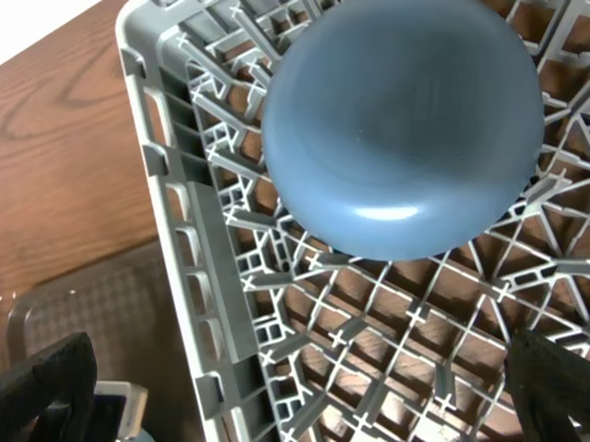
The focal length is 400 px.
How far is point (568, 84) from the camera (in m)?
0.309
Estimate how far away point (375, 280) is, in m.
0.328
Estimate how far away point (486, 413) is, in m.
0.300
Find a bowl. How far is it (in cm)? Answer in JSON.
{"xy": [401, 128], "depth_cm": 24.4}
